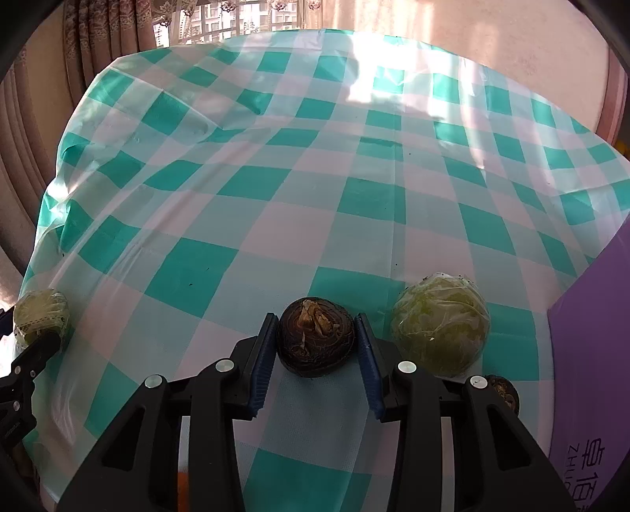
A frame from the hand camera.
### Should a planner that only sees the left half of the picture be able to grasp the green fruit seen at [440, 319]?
No.

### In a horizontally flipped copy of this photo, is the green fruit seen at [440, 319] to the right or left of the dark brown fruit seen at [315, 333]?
Left.

